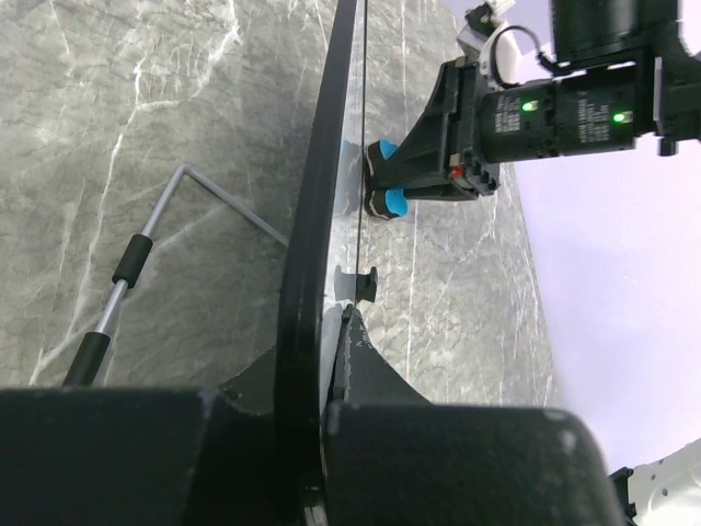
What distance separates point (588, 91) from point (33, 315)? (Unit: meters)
0.345 meters
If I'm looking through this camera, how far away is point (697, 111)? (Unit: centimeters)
24.9 centimeters
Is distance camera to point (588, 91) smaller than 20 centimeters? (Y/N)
N
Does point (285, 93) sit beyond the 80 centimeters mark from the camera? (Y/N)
N
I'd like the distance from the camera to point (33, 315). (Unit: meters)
0.186 meters
